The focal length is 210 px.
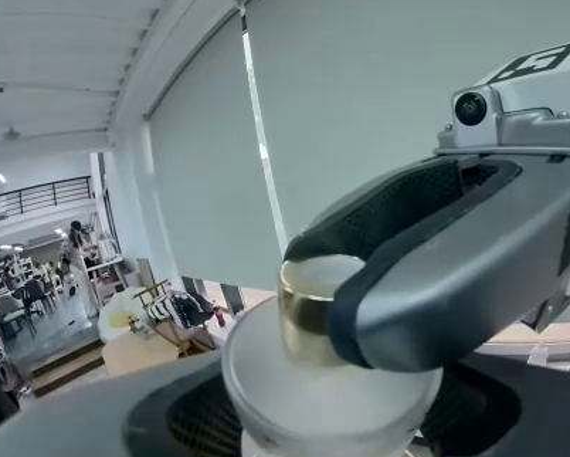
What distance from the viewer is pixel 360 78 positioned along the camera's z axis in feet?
2.437

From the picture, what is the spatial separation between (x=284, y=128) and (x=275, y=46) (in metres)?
0.477

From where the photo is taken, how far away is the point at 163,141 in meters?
1.977

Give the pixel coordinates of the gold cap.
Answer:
[305, 305]

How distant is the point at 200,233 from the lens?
5.844ft

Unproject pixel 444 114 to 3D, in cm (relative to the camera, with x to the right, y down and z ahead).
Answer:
(53.9, -41.7, 57.6)

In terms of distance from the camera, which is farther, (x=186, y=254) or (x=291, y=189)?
(x=186, y=254)

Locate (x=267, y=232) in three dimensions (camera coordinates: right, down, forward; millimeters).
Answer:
(-103, 20, 1248)

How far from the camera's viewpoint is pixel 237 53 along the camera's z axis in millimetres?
1146

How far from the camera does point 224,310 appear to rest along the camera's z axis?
1.972 meters

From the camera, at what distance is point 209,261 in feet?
5.867

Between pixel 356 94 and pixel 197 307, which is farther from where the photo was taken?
pixel 197 307

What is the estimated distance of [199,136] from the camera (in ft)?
5.047

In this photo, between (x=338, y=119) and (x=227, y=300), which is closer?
(x=338, y=119)

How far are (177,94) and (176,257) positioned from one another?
5.278 feet

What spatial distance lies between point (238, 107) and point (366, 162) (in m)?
0.861

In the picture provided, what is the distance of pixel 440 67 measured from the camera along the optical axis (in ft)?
1.777

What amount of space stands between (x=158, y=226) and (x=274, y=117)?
192.0 centimetres
